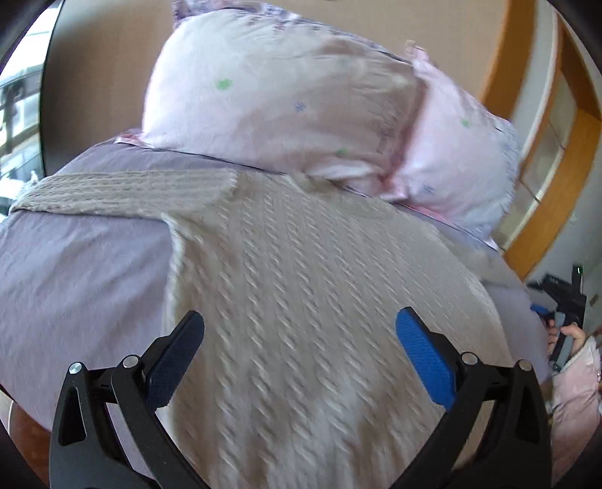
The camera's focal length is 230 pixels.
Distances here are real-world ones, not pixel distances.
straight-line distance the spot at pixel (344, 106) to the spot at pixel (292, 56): 0.139 m
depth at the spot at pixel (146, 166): 0.321 m
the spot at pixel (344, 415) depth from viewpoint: 0.140 m
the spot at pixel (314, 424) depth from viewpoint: 0.132 m
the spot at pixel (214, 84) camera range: 0.318 m
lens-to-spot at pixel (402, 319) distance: 0.098 m
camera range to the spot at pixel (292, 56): 0.312 m
